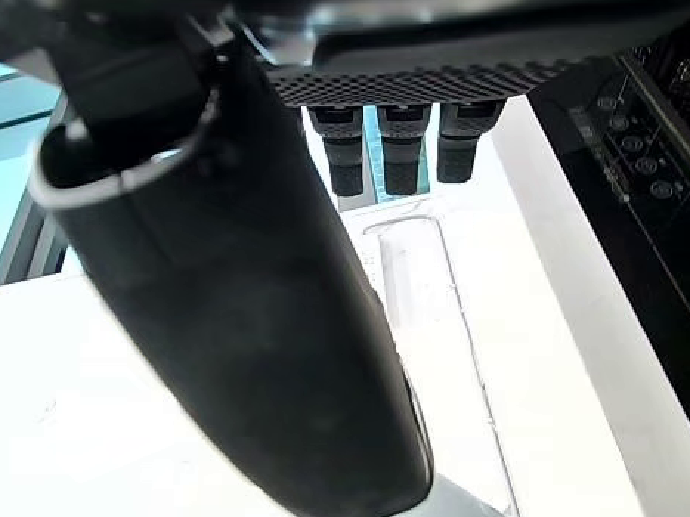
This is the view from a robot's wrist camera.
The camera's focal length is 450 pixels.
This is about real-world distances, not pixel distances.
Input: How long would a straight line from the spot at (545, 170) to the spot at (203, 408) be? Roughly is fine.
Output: 321 mm
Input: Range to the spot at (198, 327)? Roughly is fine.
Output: 57 mm
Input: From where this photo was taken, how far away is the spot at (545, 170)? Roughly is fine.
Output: 323 mm
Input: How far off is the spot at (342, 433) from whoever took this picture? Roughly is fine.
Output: 71 mm
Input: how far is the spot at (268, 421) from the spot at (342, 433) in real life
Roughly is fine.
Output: 12 mm
